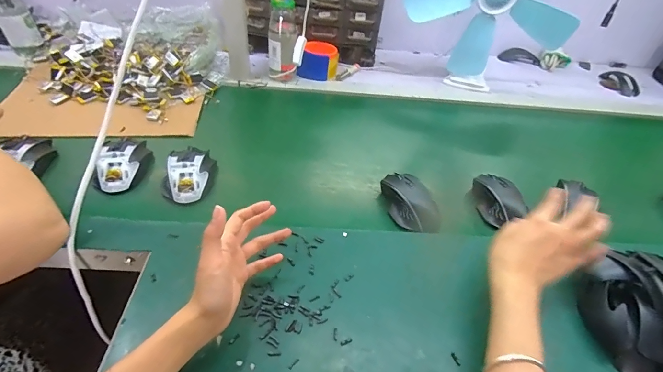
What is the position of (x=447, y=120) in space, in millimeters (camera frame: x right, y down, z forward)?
(287, -164, 872)

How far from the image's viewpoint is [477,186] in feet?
1.935

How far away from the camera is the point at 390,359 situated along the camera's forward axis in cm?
37.8

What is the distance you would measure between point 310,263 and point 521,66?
0.903 metres

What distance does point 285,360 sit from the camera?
375 mm

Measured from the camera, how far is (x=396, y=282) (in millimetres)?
440

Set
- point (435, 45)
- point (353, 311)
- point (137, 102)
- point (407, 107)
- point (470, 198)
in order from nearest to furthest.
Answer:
point (353, 311) < point (470, 198) < point (137, 102) < point (407, 107) < point (435, 45)

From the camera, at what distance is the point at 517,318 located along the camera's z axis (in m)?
0.357

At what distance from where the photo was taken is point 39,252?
39.8 centimetres

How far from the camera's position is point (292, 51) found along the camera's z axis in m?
0.759

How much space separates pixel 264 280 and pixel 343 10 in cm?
63.8

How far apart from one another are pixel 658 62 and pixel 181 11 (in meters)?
1.342

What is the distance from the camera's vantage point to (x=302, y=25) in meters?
0.772

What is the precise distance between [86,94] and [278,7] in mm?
421

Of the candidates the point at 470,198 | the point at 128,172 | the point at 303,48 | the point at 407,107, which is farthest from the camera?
the point at 407,107

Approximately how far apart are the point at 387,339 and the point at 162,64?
26.68 inches

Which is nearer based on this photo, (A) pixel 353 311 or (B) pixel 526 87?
(A) pixel 353 311

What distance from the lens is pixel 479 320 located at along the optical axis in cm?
41.7

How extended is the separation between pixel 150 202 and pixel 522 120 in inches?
33.02

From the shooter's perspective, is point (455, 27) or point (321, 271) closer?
point (321, 271)

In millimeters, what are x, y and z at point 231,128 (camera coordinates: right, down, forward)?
(-220, -126, 773)

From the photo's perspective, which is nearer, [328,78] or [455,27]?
[328,78]

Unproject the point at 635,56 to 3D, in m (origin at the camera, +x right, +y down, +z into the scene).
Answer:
(0.916, -0.390, 1.055)
